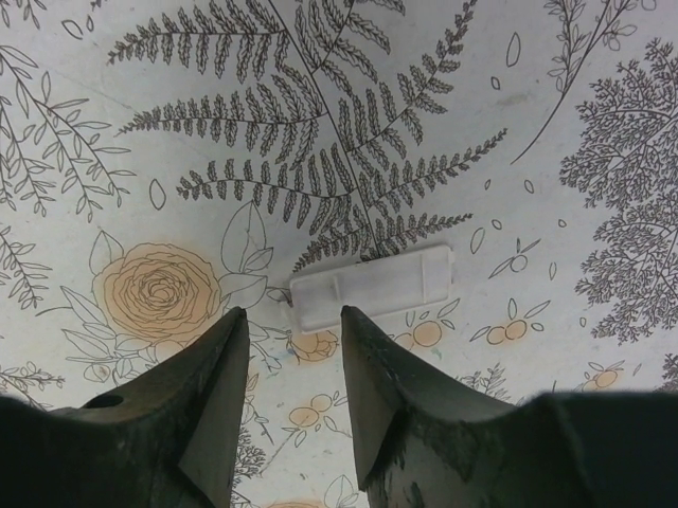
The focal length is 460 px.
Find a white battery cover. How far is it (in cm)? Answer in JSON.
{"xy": [371, 284], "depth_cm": 15.5}
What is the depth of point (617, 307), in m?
0.18
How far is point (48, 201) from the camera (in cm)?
13.1
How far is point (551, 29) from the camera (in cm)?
12.5
